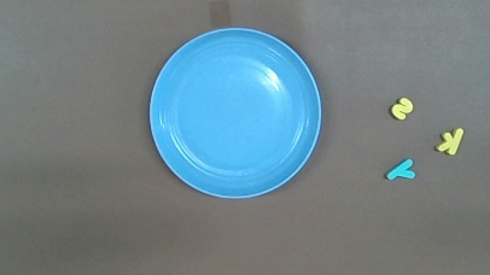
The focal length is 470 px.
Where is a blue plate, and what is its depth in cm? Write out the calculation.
Position in the image: (234, 104)
Edges: (150, 112), (320, 112)
Span in the image = 320 - 150 = 170 px
Physical span ≈ 19.7 cm
Distance = focal length × physical span / span in the image = 470 × 19.7 / 170 = 54.5 cm
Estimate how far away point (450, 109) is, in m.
0.563
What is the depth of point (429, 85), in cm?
56.1
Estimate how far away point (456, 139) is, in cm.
56.3
